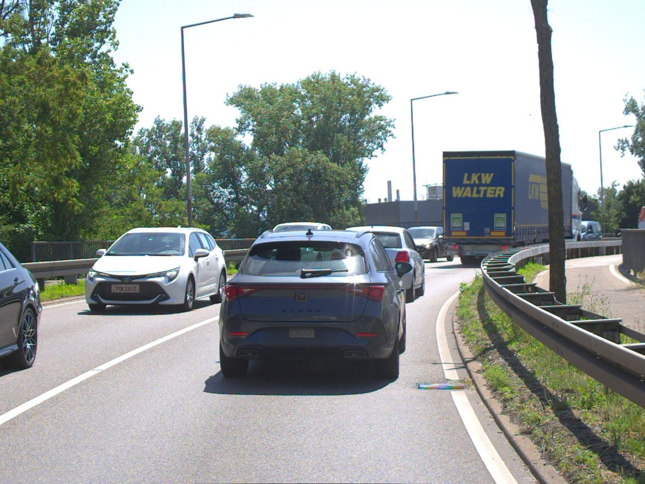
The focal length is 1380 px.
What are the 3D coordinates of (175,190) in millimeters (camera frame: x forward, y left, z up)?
(48491, 5176, 1805)

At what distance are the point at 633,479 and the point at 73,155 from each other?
27708 mm

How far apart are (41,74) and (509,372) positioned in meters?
23.8

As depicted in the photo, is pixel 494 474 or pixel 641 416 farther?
pixel 641 416

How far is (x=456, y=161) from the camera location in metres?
48.2

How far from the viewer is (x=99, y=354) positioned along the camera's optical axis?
15.8 m

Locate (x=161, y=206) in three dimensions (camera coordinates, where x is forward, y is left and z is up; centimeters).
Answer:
(4809, 560, 123)

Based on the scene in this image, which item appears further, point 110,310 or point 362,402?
point 110,310

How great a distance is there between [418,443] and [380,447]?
0.88 ft

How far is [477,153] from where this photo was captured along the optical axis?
48.4m

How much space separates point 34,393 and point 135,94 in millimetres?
27982

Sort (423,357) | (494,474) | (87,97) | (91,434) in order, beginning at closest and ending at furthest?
(494,474)
(91,434)
(423,357)
(87,97)

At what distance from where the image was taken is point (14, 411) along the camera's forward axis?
11.1m

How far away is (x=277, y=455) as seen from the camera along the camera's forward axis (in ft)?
29.8

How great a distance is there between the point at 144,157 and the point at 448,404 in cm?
3043

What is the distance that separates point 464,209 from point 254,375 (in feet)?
117

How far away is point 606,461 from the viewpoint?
7.91m

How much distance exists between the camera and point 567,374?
11.7 m

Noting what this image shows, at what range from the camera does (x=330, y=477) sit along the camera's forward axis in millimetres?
8283

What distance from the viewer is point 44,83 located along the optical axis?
35.4 meters

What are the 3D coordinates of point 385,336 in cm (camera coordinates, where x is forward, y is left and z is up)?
(1228, -56, -84)

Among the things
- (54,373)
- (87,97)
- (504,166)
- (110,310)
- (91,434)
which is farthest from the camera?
(504,166)

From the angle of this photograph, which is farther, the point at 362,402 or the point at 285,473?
the point at 362,402
